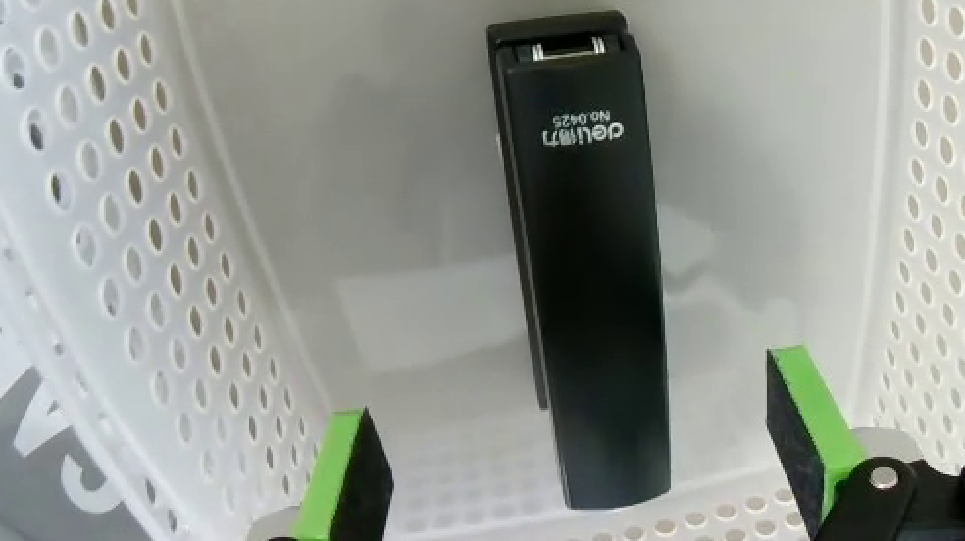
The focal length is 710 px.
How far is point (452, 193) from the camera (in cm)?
18.4
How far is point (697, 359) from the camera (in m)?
0.22
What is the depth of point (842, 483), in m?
0.10
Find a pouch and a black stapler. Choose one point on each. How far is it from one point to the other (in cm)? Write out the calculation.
Pouch: at (12, 379), depth ≈ 14.8 cm
Black stapler: at (581, 279), depth ≈ 14.9 cm
Difference across the image ≈ 15.5 cm
Depth difference = 14.9 - 14.8 = 0.1 cm
Total distance = √(difference across the image² + depth difference²) = √(15.5² + 0.1²) = 15.5 cm
